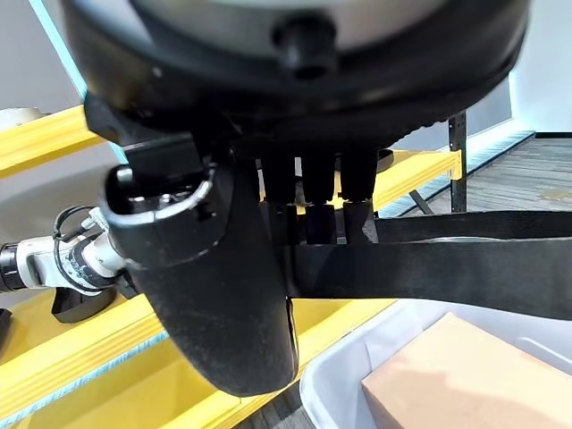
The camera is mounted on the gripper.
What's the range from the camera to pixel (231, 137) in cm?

6.5

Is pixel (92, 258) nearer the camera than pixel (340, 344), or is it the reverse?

pixel (92, 258)

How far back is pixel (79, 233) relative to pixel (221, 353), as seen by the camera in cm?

22.3

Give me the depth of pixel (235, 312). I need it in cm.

6.8

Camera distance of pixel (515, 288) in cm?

8.4

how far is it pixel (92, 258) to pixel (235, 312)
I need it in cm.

29.3

